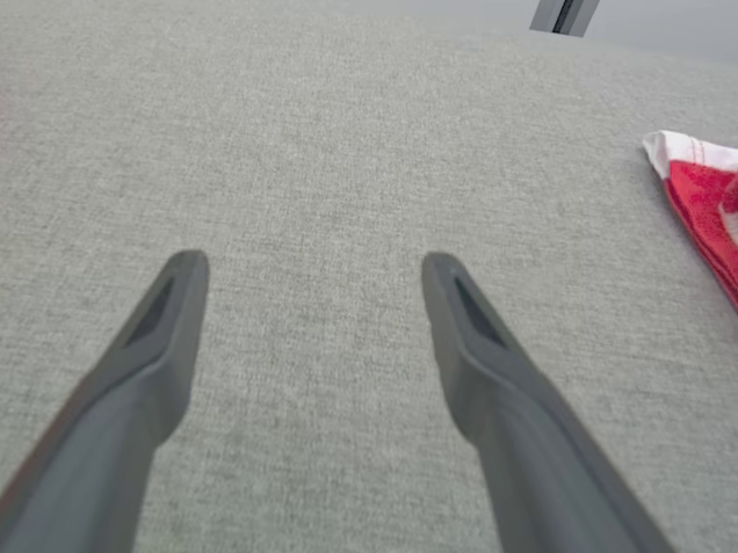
Q: More than 10 cm between the camera and pixel column 447, row 68? Reply YES or NO.
A: YES.
Q: Which is further off, pixel column 240, row 372 or pixel column 608, row 77? Reply in plain English.
A: Pixel column 608, row 77, by depth.
Q: Could you figure out which of pixel column 681, row 172 and pixel column 687, row 31 is farther away? Reply in plain English.
A: My answer is pixel column 687, row 31.
Q: Pixel column 522, row 455 — depth? No need to be exact. Reply in plain English.
A: The depth is 7 cm.
Q: What depth would a depth sensor at the camera report for pixel column 156, row 235? No need to be exact. Reply in plain English.
A: 19 cm.
